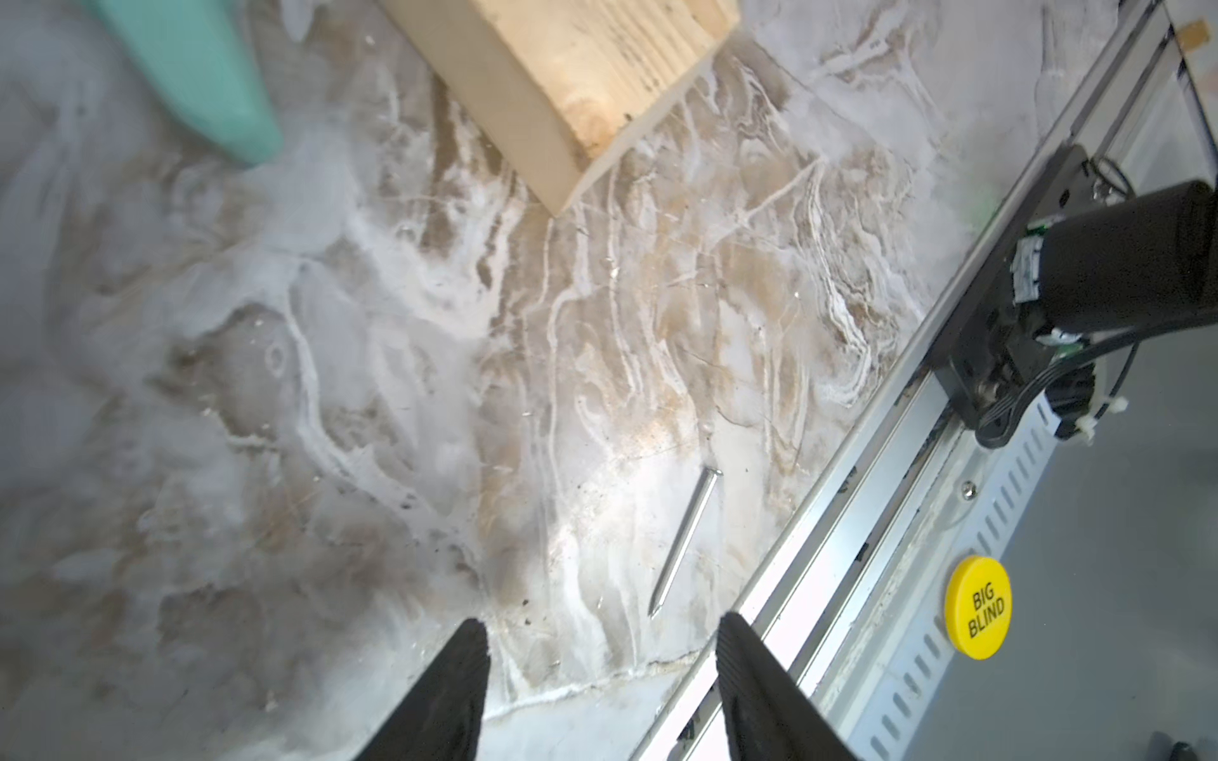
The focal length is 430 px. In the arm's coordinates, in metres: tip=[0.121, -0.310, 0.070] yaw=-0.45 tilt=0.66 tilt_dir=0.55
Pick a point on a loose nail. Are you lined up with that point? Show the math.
Loose nail: at (684, 541)
Where the gripper would land if it went straight down: (537, 561)
Error right in the picture ≈ 0.059 m
Error up in the picture ≈ 0.001 m
Picture right, in the arm's axes = (cos(yaw), sin(yaw)) = (cos(-0.45), sin(-0.45)) = (0.900, -0.435)
Picture up, in the arm's axes = (-sin(yaw), cos(yaw)) = (0.435, 0.900)
Move = error right × picture right + error up × picture up = 0.059 × (0.900, -0.435) + 0.001 × (0.435, 0.900) = (0.054, -0.025) m
New position = tip + move = (0.121, -0.310) + (0.054, -0.025) = (0.175, -0.335) m
Length of the move = √(0.054² + (-0.025)²) = 0.060 m
Lined up (within 0.02 m)? 0.060 ≥ 0.02, so no
